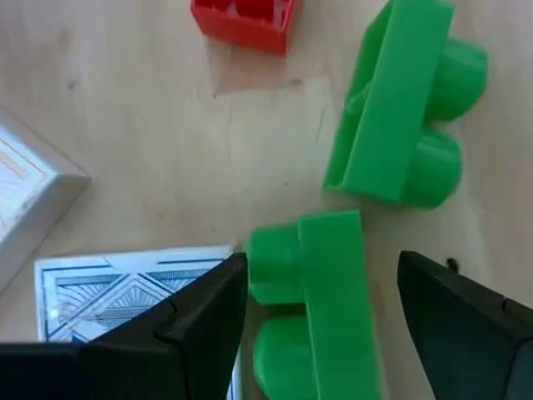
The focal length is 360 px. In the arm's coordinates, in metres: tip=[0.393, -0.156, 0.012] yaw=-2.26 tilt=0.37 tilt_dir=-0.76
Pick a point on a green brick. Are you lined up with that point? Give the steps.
Green brick: at (313, 295)
Going straight down, the gripper lands at: (327, 265)
Error right in the picture ≈ -0.004 m
Error up in the picture ≈ -0.007 m
Picture right, in the arm's axes = (cos(yaw), sin(yaw)) = (cos(-2.26), sin(-2.26)) = (-0.636, -0.772)
Picture up, in the arm's axes = (-sin(yaw), cos(yaw)) = (0.772, -0.636)
Move = error right × picture right + error up × picture up = -0.004 × (-0.636, -0.772) + (-0.007) × (0.772, -0.636) = (-0.003, 0.008) m
New position = tip + move = (0.393, -0.156) + (-0.003, 0.008) = (0.390, -0.148) m
Length of the move = √((-0.003)² + 0.008²) = 0.009 m
Lined up (within 0.02 m)? 0.009 < 0.02, so yes
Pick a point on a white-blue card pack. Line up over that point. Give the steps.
White-blue card pack: at (131, 299)
Going straight down, the gripper lands at: (327, 265)
Error right in the picture ≈ -0.063 m
Error up in the picture ≈ -0.012 m
Picture right, in the arm's axes = (cos(yaw), sin(yaw)) = (cos(-2.26), sin(-2.26)) = (-0.636, -0.772)
Picture up, in the arm's axes = (-sin(yaw), cos(yaw)) = (0.772, -0.636)
Move = error right × picture right + error up × picture up = -0.063 × (-0.636, -0.772) + (-0.012) × (0.772, -0.636) = (0.031, 0.056) m
New position = tip + move = (0.393, -0.156) + (0.031, 0.056) = (0.424, -0.100) m
Length of the move = √(0.031² + 0.056²) = 0.064 m
Lined up already (within 0.02 m)? 0.064 ≥ 0.02, so no
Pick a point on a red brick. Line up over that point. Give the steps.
Red brick: at (245, 20)
Going straight down, the gripper lands at: (327, 265)
Error right in the picture ≈ -0.025 m
Error up in the picture ≈ 0.077 m
Picture right, in the arm's axes = (cos(yaw), sin(yaw)) = (cos(-2.26), sin(-2.26)) = (-0.636, -0.772)
Picture up, in the arm's axes = (-sin(yaw), cos(yaw)) = (0.772, -0.636)
Move = error right × picture right + error up × picture up = -0.025 × (-0.636, -0.772) + 0.077 × (0.772, -0.636) = (0.075, -0.030) m
New position = tip + move = (0.393, -0.156) + (0.075, -0.030) = (0.468, -0.186) m
Length of the move = √(0.075² + (-0.030)²) = 0.081 m
Lined up already (within 0.02 m)? 0.081 ≥ 0.02, so no
